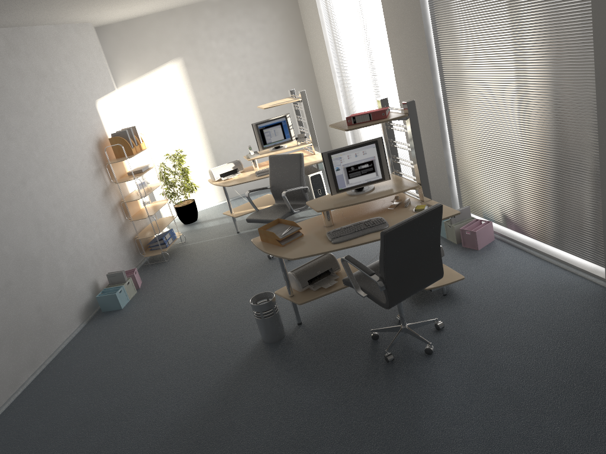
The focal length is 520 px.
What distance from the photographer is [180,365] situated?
4.32 metres

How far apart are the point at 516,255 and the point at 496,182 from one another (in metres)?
0.72

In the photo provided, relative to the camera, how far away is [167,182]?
7.68 metres

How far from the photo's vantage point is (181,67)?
7850mm

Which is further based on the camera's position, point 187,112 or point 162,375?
point 187,112

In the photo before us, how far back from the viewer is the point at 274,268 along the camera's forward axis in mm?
5659

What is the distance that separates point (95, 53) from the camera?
663 centimetres

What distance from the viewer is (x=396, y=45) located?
565cm

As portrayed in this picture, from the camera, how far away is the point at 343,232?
409 centimetres

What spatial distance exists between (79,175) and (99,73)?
1.55 meters

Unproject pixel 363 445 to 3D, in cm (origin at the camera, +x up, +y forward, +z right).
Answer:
(-126, 303, 35)

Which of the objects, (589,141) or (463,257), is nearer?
(589,141)

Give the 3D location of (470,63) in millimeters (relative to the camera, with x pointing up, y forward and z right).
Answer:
(1449, 4648, 1486)

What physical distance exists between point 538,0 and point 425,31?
1469 millimetres

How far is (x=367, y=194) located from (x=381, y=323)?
1056 millimetres

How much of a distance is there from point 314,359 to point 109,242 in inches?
134

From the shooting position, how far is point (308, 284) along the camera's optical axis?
172 inches

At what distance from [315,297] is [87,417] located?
1960 millimetres

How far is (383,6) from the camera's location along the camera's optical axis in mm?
5643

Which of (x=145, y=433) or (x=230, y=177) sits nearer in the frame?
(x=145, y=433)

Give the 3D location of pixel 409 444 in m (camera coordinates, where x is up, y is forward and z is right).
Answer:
(-1.23, 2.96, 0.60)

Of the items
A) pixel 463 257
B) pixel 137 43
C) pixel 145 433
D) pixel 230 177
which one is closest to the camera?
pixel 145 433

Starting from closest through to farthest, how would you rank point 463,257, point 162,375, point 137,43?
point 162,375 → point 463,257 → point 137,43
